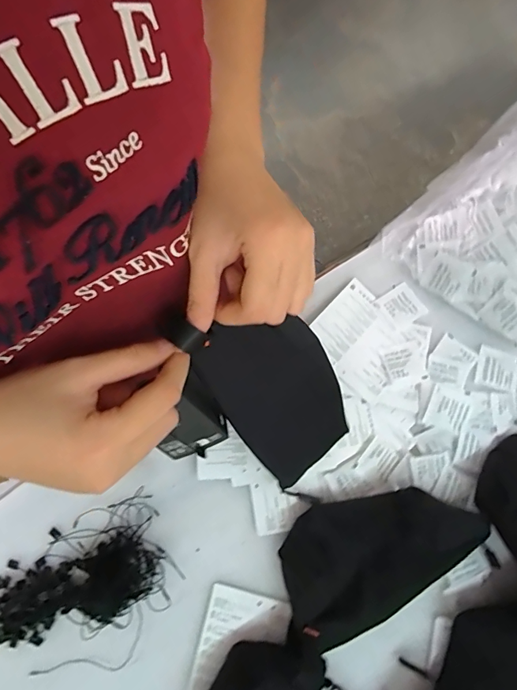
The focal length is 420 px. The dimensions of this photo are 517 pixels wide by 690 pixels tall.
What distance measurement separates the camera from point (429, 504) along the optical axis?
0.355 m

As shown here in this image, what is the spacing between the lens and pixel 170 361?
0.237 meters

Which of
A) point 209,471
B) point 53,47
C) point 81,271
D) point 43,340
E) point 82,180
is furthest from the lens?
point 209,471

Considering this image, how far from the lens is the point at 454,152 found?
1.341 m

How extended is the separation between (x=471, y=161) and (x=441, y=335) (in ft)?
0.683

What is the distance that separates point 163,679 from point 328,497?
0.217 meters

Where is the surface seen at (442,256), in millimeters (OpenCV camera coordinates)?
(183, -88, 416)

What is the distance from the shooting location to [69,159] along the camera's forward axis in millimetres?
171

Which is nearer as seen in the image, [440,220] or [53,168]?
[53,168]

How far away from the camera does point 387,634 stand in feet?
1.212

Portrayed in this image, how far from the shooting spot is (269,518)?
0.387 meters

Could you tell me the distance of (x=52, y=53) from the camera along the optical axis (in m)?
0.153

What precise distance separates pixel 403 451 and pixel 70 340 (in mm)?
311

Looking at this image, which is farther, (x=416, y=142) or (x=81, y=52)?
(x=416, y=142)

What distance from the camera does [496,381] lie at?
1.366 ft

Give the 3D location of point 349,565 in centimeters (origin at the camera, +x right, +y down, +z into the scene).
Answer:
(7.7, 18.6, 35.2)

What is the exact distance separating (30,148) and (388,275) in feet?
1.175

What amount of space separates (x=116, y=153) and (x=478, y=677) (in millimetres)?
438

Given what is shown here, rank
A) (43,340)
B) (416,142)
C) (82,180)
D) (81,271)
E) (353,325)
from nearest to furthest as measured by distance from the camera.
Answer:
(82,180) → (81,271) → (43,340) → (353,325) → (416,142)

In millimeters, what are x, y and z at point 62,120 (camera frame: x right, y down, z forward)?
(-77, -88, 164)

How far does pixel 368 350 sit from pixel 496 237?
6.20 inches

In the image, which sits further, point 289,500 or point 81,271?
point 289,500

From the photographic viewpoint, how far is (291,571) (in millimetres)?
366
